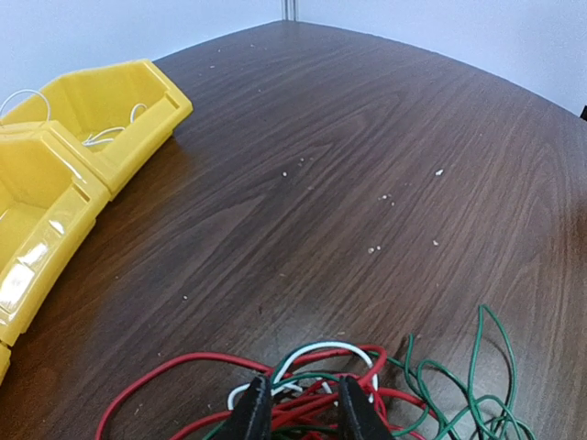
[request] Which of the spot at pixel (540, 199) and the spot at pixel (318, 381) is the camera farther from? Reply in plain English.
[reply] The more distant is the spot at pixel (540, 199).
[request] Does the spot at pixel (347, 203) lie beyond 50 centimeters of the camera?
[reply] nope
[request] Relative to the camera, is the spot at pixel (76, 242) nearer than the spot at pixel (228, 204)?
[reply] yep
